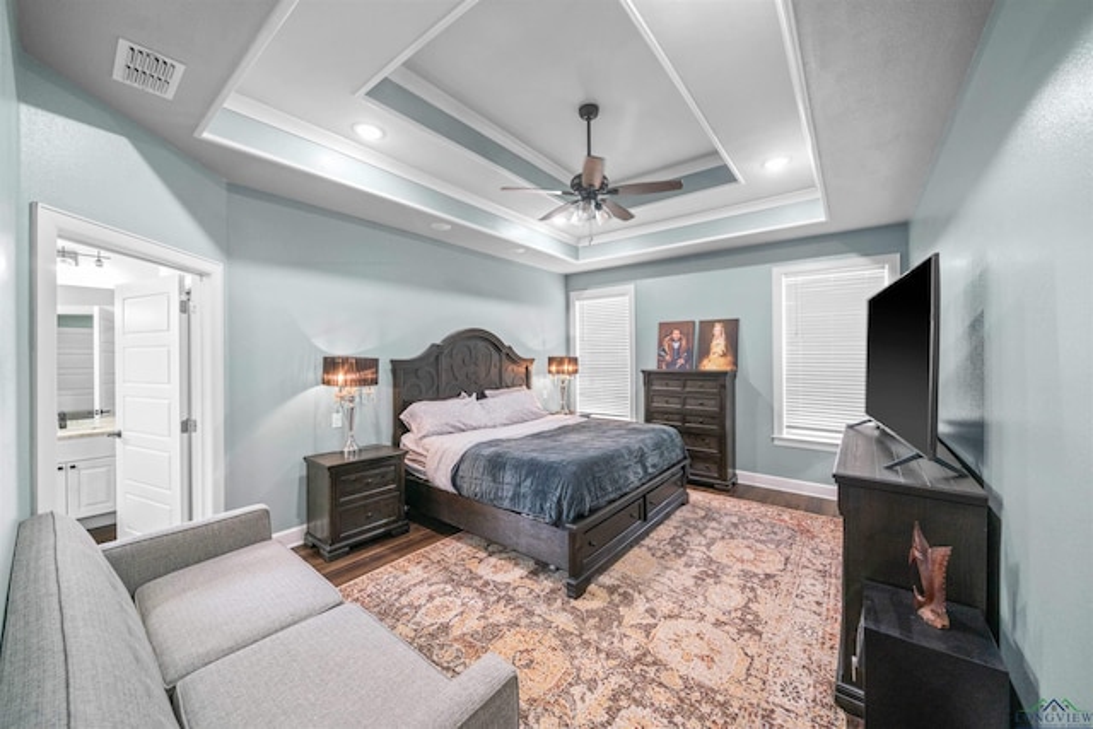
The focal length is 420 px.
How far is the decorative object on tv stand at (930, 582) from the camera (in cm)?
142.3
